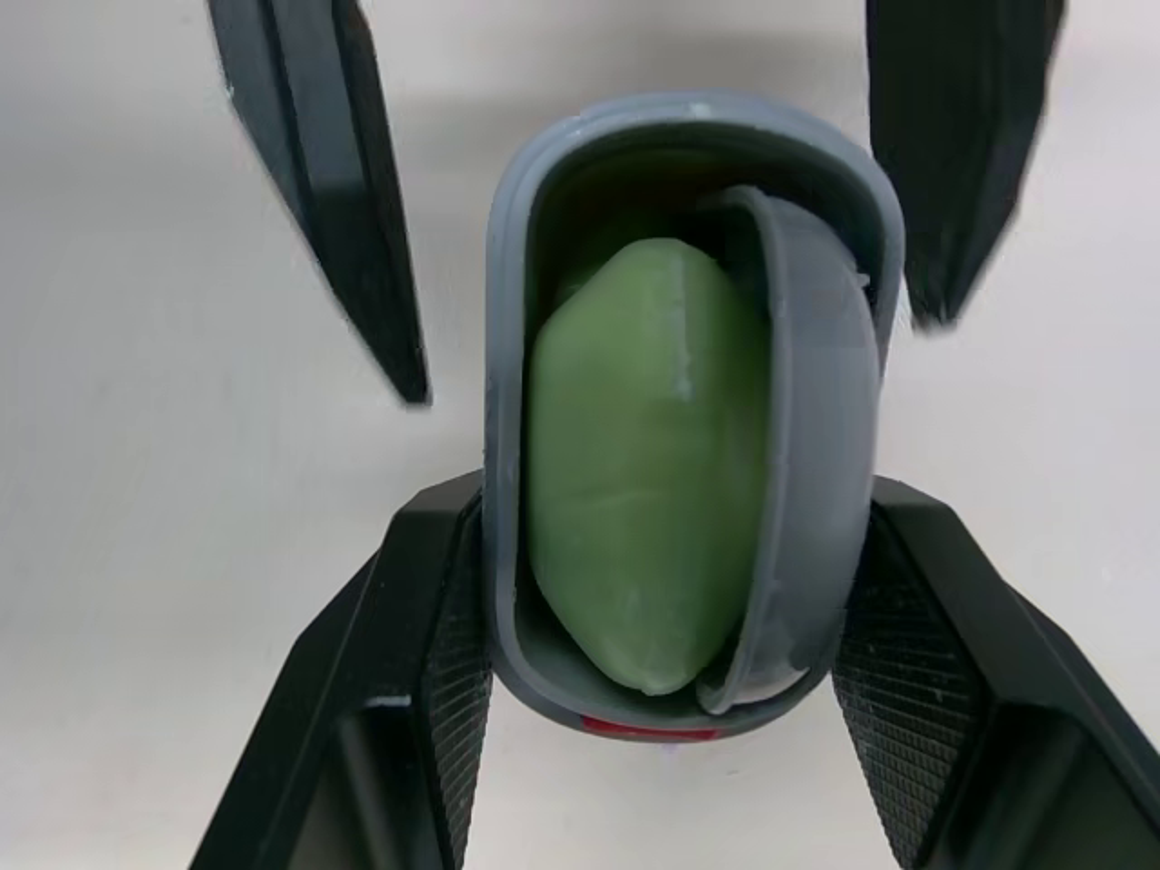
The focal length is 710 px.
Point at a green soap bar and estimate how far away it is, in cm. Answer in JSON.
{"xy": [649, 363], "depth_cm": 6.1}
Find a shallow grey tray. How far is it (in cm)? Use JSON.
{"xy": [629, 164], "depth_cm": 6.9}
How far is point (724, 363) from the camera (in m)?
0.061
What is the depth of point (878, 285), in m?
0.070
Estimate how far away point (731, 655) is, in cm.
6.9
